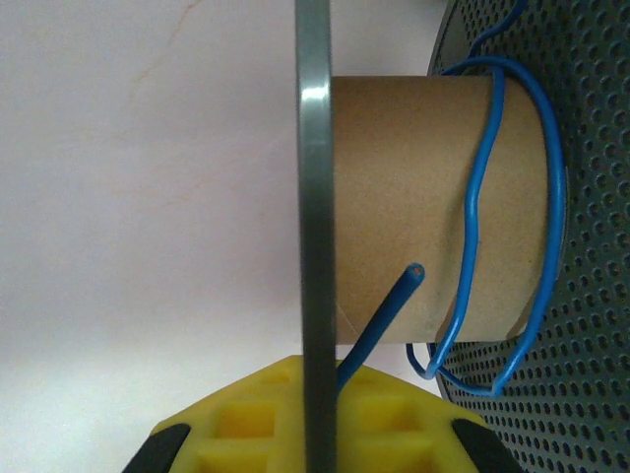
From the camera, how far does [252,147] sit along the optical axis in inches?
9.06

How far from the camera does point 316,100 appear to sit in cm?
4.3

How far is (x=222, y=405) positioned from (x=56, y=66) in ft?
0.797

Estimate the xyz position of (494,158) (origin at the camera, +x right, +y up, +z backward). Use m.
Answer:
(0.050, 0.022, -0.107)

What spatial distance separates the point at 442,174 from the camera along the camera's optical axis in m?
0.108

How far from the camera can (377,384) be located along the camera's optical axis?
0.251ft

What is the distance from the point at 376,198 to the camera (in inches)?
4.26

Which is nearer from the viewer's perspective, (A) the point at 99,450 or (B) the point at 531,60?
(B) the point at 531,60

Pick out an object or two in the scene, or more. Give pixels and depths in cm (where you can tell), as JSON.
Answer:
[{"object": "spool", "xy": [413, 197], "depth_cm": 10.9}, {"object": "blue cable", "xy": [472, 227]}]

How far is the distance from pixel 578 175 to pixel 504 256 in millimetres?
28

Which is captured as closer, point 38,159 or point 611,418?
point 611,418

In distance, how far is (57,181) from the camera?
229mm

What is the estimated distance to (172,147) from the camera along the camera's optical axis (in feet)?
0.752

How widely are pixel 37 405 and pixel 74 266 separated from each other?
91 mm

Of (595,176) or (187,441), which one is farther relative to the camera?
(595,176)

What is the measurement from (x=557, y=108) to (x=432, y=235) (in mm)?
46

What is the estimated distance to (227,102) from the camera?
22.8 cm

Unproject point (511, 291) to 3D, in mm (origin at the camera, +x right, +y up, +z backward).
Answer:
(58, -16, -113)
